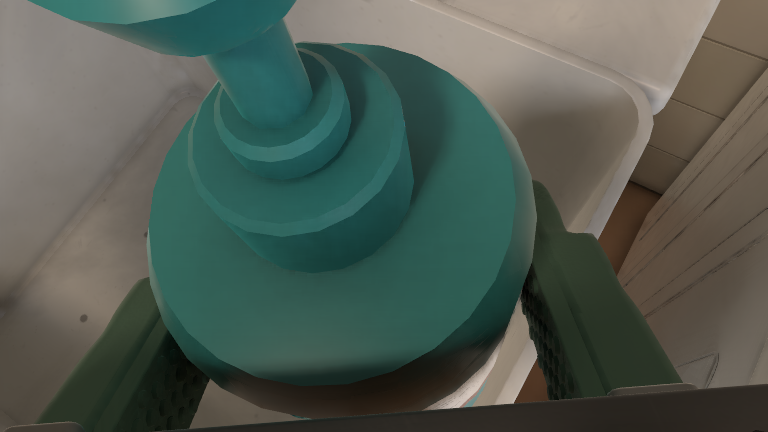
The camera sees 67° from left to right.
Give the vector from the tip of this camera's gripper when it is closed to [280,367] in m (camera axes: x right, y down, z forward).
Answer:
(-0.012, 0.018, -0.069)

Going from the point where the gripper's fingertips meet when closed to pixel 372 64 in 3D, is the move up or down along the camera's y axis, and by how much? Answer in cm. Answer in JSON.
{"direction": "up", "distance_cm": 2.4}

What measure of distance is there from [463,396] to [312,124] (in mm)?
88

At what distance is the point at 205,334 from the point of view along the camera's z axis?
87 millimetres

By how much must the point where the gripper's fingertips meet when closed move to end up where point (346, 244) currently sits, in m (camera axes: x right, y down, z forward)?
(-0.002, 0.000, -0.076)

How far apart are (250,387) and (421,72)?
5.8 cm

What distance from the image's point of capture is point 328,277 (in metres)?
0.085

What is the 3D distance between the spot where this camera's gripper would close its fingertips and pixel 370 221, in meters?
0.078

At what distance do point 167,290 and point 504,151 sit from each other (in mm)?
58

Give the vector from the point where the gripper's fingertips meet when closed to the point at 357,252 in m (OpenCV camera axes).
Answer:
(0.000, 0.001, -0.072)

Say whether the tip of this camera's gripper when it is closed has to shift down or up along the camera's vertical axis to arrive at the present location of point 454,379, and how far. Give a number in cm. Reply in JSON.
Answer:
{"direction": "down", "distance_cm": 2.2}

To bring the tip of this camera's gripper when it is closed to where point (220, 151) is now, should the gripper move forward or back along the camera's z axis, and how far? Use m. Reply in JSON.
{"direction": "back", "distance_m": 0.079}

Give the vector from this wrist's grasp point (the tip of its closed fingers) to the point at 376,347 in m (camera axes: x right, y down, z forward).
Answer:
(0.002, 0.015, -0.070)

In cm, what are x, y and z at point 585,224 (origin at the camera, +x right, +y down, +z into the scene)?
(11.3, 0.5, 32.4)

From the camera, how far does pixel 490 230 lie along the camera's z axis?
8.7 cm

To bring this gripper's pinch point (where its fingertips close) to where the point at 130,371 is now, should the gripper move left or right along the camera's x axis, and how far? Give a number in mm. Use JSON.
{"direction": "left", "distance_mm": 40}

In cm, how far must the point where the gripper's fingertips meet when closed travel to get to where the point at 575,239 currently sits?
5.6

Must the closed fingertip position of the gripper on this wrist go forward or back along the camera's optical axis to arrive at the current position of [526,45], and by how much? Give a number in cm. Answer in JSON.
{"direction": "forward", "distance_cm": 20.3}

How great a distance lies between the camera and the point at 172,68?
721 mm

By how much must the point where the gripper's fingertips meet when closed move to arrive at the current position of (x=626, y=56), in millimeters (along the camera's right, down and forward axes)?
(148, -99, 191)
